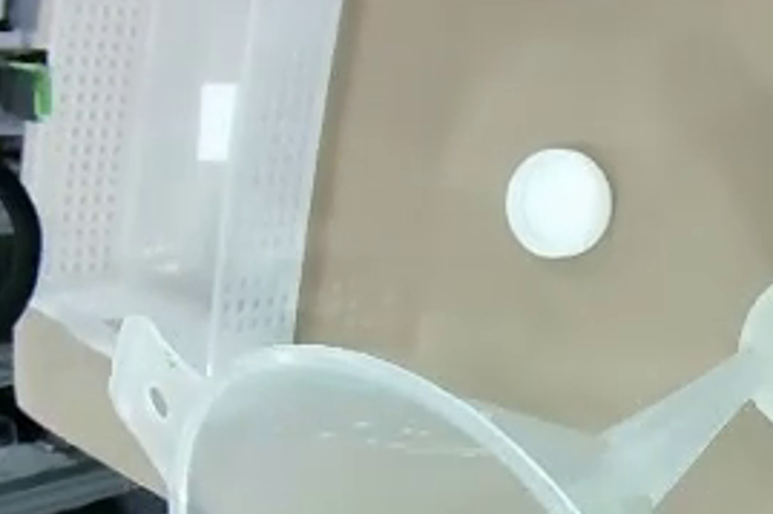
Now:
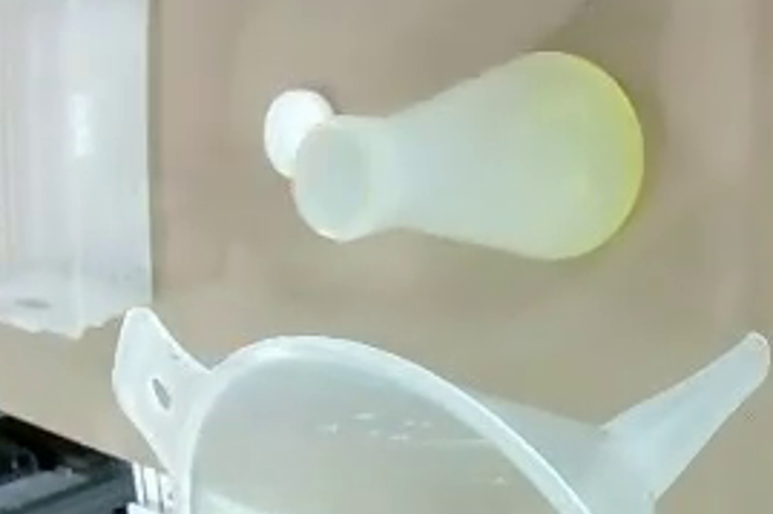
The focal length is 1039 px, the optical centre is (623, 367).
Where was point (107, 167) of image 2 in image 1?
[267, 187]
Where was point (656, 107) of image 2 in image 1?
out of view
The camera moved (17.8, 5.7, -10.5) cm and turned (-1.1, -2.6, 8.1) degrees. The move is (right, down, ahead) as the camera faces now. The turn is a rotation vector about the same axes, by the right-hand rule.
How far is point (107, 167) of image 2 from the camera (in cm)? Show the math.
Same point in image 1: (267, 187)
Lens distortion: too large to triangulate
Depth ≈ 66.7 cm
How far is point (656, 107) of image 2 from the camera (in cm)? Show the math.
Same point in image 1: out of view, so can't triangulate
Depth ≈ 49.9 cm
